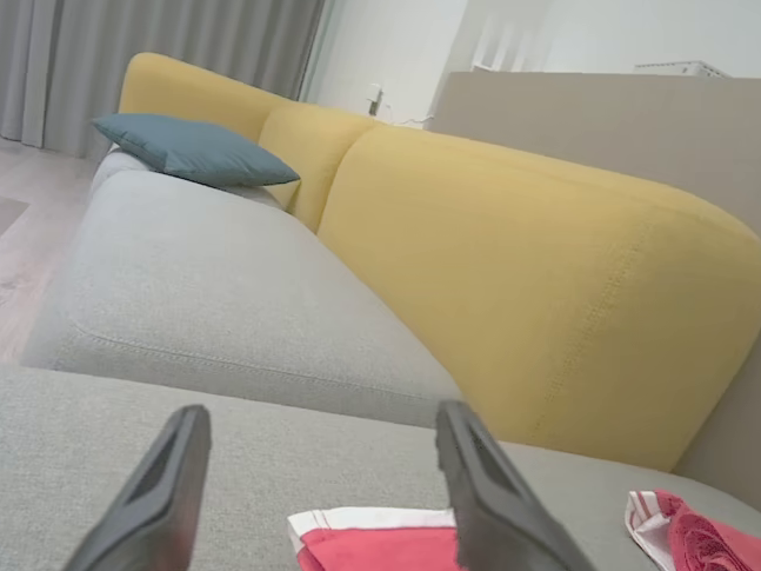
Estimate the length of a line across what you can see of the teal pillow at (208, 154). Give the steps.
Physical span ≈ 65.6 cm
Opposite edges: (93, 123), (297, 178)
Span in the image = √((297 − 93)² + (178 − 123)²) = 211 px
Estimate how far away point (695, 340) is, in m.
0.732
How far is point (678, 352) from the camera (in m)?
0.733
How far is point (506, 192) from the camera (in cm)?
90.2
